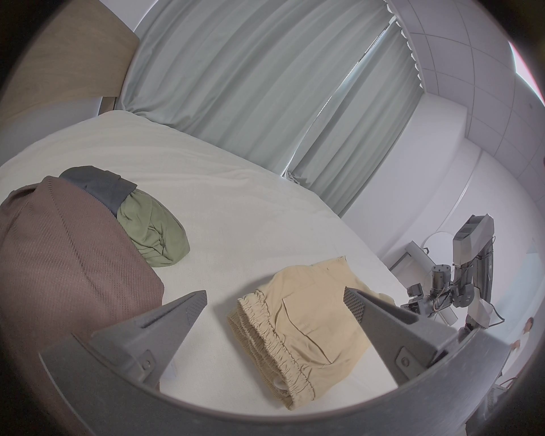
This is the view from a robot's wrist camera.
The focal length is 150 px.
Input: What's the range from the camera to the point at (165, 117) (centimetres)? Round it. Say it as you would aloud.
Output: seventy-one centimetres
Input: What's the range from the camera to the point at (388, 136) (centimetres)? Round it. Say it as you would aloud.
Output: one hundred fifty centimetres
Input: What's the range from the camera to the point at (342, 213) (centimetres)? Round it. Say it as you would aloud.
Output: two hundred fifteen centimetres
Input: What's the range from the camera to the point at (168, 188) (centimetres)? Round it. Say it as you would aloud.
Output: thirty-one centimetres
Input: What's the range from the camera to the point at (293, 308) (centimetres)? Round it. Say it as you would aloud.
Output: twenty-two centimetres
